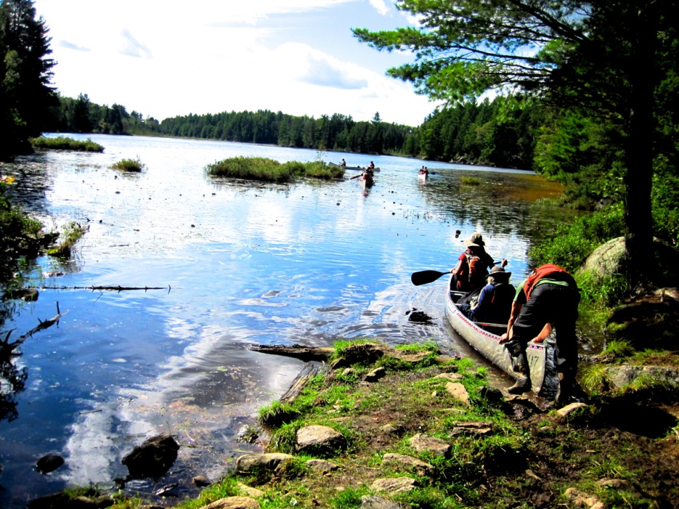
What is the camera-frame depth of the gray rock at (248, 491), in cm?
483.6
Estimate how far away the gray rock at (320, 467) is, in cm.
513.3
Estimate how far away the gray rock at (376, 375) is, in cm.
815.6
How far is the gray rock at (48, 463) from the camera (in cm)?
577.7
